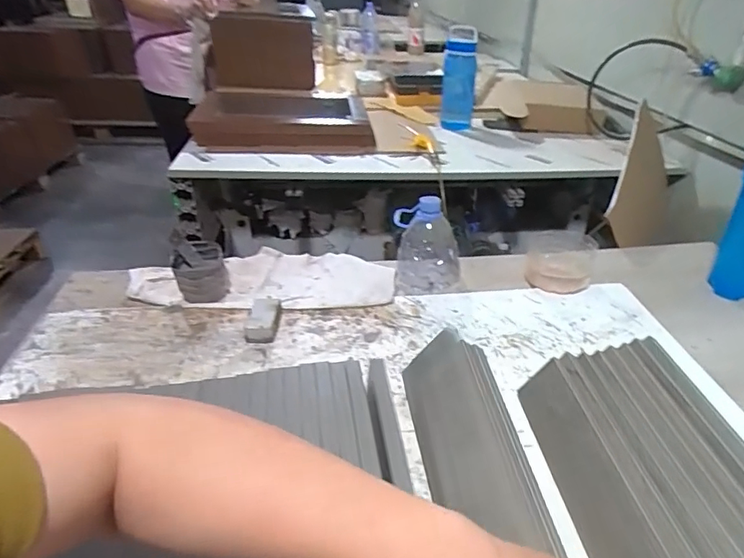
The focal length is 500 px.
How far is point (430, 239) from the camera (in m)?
0.704
